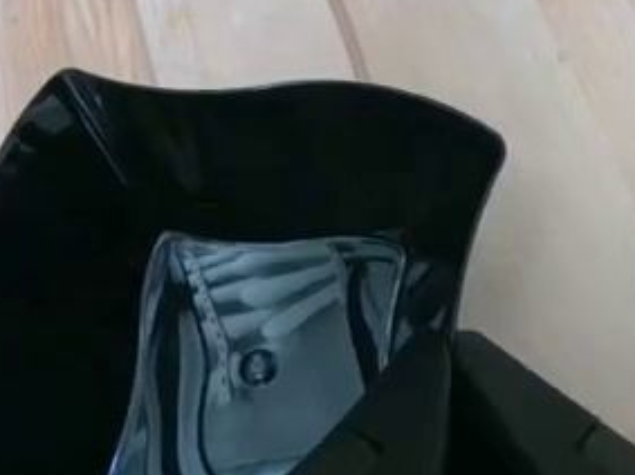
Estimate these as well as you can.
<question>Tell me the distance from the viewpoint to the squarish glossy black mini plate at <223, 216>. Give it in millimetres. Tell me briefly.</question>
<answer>I'd say 138 mm.</answer>
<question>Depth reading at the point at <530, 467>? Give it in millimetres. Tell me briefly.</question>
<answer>I'd say 65 mm.</answer>
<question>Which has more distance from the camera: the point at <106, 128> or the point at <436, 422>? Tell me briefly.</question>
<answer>I'd go with the point at <106, 128>.</answer>
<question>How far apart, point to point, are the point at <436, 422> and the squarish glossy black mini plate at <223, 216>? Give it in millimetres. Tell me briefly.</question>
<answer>I'd say 74 mm.</answer>
